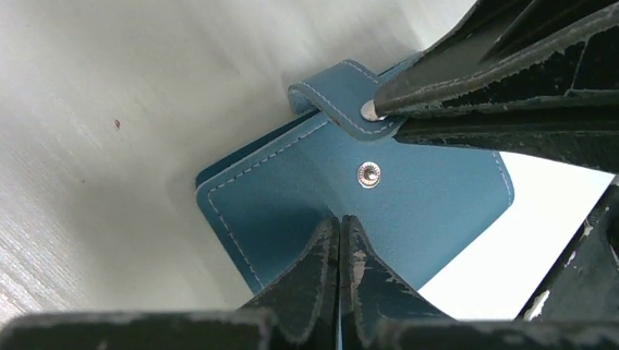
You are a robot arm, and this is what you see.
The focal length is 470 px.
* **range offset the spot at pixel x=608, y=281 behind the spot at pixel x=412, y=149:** 8.3 cm.
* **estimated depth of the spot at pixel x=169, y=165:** 14.7 cm.
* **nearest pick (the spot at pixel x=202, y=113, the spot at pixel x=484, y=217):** The spot at pixel x=202, y=113.
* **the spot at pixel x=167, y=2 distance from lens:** 14.5 cm.
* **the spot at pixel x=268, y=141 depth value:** 15.6 cm.
